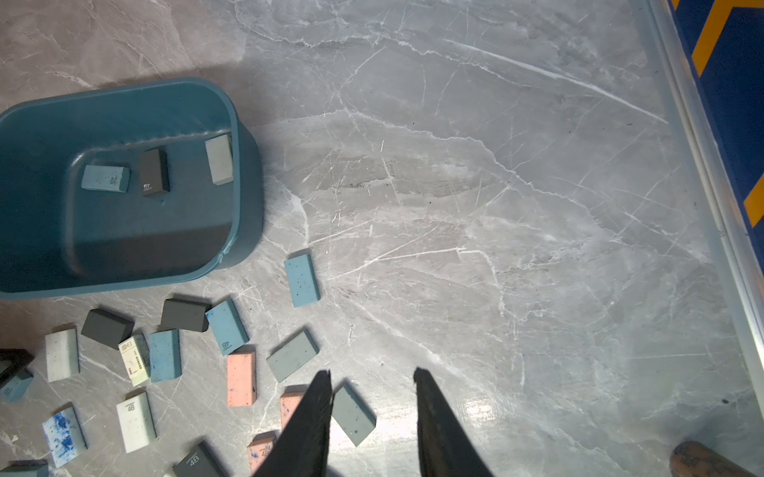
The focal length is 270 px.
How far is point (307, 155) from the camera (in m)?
0.286
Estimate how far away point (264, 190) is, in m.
0.285
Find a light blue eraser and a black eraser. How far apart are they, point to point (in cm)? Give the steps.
Light blue eraser: pixel (102, 177), depth ≈ 28.6 cm
Black eraser: pixel (152, 161), depth ≈ 28.4 cm
Offset across the image ≈ 5.8 cm
Depth offset = 28.6 - 28.4 = 0.2 cm
Distance = √(offset across the image² + depth offset²) = √(5.8² + 0.2²) = 5.8 cm
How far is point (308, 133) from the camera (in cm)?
28.9
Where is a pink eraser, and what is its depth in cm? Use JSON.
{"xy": [242, 394], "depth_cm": 25.4}
